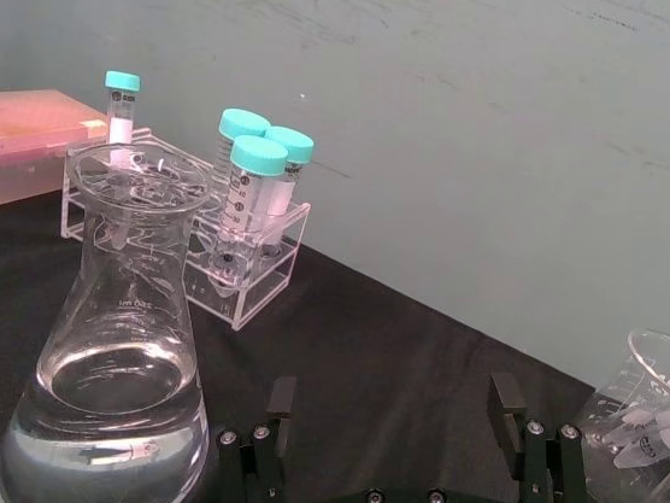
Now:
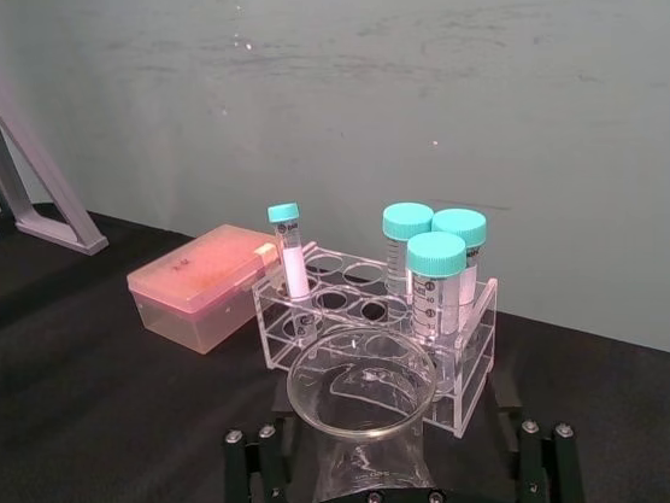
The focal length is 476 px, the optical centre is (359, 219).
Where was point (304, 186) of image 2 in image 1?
[159, 98]
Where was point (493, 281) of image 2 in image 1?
[306, 205]
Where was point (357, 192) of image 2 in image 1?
[213, 120]
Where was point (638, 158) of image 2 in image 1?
[463, 163]
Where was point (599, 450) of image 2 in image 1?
[350, 362]
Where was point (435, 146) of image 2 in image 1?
[302, 99]
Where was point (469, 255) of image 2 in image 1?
[289, 170]
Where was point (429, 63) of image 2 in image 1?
[318, 17]
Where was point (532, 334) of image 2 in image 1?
[329, 269]
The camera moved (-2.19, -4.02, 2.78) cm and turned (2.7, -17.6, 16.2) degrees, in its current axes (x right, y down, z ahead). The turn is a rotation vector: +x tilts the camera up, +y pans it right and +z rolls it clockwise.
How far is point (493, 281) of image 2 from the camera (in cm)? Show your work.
In image 1: (306, 205)
Lens distortion: small
Corrected for the turn = (306, 205) rotated by (-2.7, 17.6, -16.2) degrees = (453, 222)
Parallax in y = 222 - 281 = -59 px
Pixels from centre = 222 - 219 = 3 px
Depth = (focal length * move down - pixels from centre * move ahead) / parallax = (476 * (-4.02) - 3 * 2.78) / (-59) = (-1913.52 - 8.34) / (-59) = -1921.86 / (-59) = 32.6 cm
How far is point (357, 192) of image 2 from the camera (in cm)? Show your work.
In image 1: (213, 120)
Lens distortion: small
Corrected for the turn = (213, 120) rotated by (-2.7, 17.6, -16.2) degrees = (345, 170)
Parallax in y = 170 - 192 = -22 px
Pixels from centre = 170 - 219 = -49 px
Depth = (focal length * move down - pixels from centre * move ahead) / parallax = (476 * (-4.02) - (-49) * 2.78) / (-22) = (-1913.52 - (-136.22)) / (-22) = -1777.3 / (-22) = 80.8 cm
